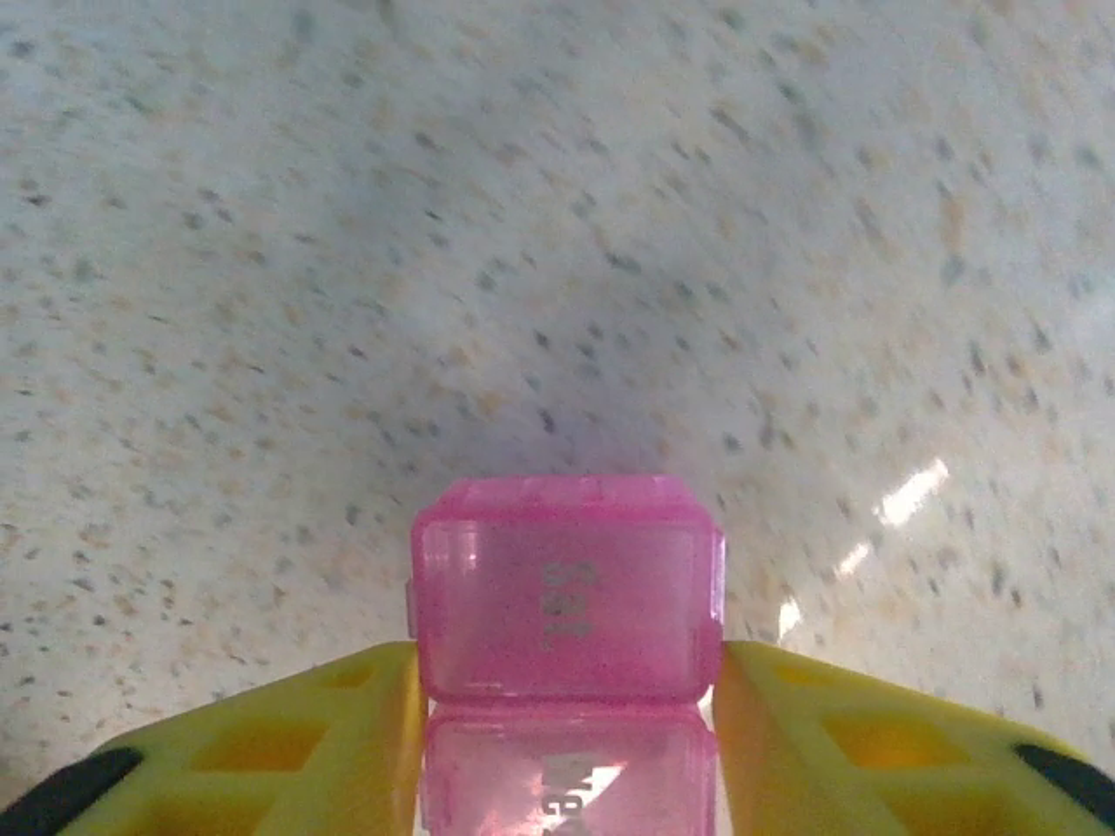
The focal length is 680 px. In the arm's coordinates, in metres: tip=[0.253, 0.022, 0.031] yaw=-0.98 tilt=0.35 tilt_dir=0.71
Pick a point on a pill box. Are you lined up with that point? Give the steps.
Pill box: pixel (560, 587)
Where the gripper would land: (570, 678)
Offset right in the image ~ -0.001 m
Offset up in the image ~ 0.017 m
Image right, in the arm's axes = (cos(yaw), sin(yaw)) = (cos(-0.98), sin(-0.98)) = (0.557, -0.830)
Image up, in the arm's axes = (-sin(yaw), cos(yaw)) = (0.830, 0.557)
Move = offset right * image right + offset up * image up = -0.001 * (0.557, -0.830) + 0.017 * (0.830, 0.557) = (0.014, 0.010) m
Goal = tip + move = (0.253, 0.022) + (0.014, 0.010) = (0.267, 0.032) m
Length of the move = sqrt(0.014**2 + 0.010**2) = 0.017 m
Lined up (within 0.02 m)? 0.017 < 0.02, so yes
